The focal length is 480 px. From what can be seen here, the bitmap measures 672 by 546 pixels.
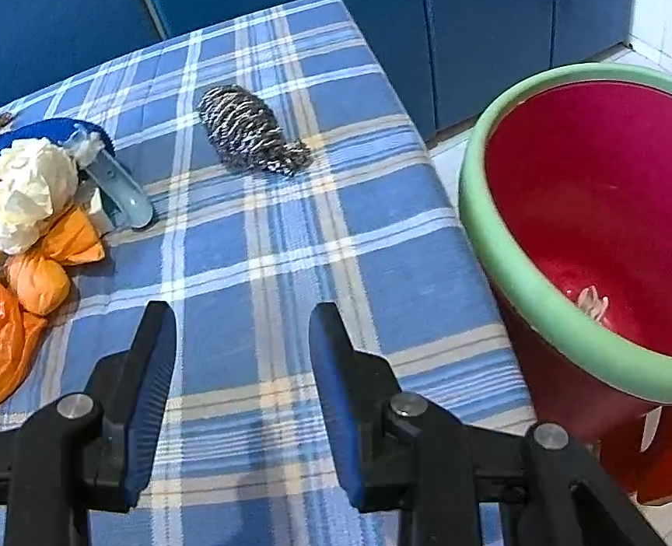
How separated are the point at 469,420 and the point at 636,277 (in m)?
0.337

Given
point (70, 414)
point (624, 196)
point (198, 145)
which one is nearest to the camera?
point (70, 414)

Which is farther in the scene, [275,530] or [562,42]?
[562,42]

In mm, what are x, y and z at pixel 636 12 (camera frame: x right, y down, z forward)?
(927, -682, 1042)

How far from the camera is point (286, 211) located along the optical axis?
252 millimetres

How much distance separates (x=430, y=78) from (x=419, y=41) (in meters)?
0.095

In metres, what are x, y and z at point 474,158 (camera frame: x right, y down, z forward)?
(0.081, -0.063, 0.263)

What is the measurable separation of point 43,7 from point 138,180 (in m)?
0.451

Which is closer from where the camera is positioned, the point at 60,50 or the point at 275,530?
the point at 275,530

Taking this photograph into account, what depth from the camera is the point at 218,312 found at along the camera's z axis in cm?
22.1

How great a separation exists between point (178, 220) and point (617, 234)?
384 millimetres

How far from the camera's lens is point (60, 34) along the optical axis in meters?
0.535

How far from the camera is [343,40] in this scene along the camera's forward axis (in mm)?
355

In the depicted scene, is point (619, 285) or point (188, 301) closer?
point (188, 301)

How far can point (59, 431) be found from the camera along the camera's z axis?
6.9 cm

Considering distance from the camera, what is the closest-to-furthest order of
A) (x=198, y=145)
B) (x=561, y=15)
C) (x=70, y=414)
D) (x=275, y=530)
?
(x=70, y=414) → (x=275, y=530) → (x=198, y=145) → (x=561, y=15)

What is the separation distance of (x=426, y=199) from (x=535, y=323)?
83 millimetres

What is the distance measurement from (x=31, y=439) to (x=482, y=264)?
210 mm

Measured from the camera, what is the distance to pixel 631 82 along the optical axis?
300 millimetres

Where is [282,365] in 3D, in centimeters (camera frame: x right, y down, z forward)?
(-2.2, 3.9, 20.0)

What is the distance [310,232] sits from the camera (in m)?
0.241

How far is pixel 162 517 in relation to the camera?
16.4cm

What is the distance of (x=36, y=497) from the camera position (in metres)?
0.055
